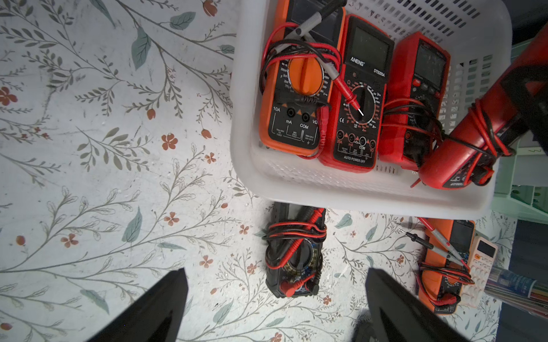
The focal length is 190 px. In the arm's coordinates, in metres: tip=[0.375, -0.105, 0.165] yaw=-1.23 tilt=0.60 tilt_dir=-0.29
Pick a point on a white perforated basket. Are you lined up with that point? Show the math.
White perforated basket: pixel (355, 201)
Spot straight below the gripper: (227, 216)
Gap right in the picture ≈ 0.096 m
Gap up in the picture ≈ 0.025 m
Picture right, in the arm's axes = (cos(yaw), sin(yaw)) = (cos(-1.23), sin(-1.23)) = (0.334, -0.942)
Picture up, in the arm's axes = (-sin(yaw), cos(yaw)) = (0.942, 0.334)
Move = gap right × picture right + gap up × picture up = 0.096 × (0.334, -0.942) + 0.025 × (0.942, 0.334) = (0.056, -0.082) m
New position = tip + move = (0.375, -0.105) + (0.056, -0.082) = (0.431, -0.187) m
Distance to move = √(0.056² + (-0.082)²) = 0.099 m
Lined up (within 0.02 m)? 0.099 ≥ 0.02, so no
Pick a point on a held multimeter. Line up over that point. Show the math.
Held multimeter: pixel (473, 127)
Spot straight below the gripper: (227, 216)
Gap right in the picture ≈ 0.222 m
Gap up in the picture ≈ 0.091 m
Picture right, in the arm's axes = (cos(yaw), sin(yaw)) = (cos(-1.23), sin(-1.23)) = (0.334, -0.942)
Picture up, in the arm's axes = (-sin(yaw), cos(yaw)) = (0.942, 0.334)
Move = gap right × picture right + gap up × picture up = 0.222 × (0.334, -0.942) + 0.091 × (0.942, 0.334) = (0.160, -0.179) m
New position = tip + move = (0.375, -0.105) + (0.160, -0.179) = (0.535, -0.284) m
Distance to move = √(0.160² + (-0.179)²) = 0.240 m
Lined up already (within 0.02 m)? 0.240 ≥ 0.02, so no
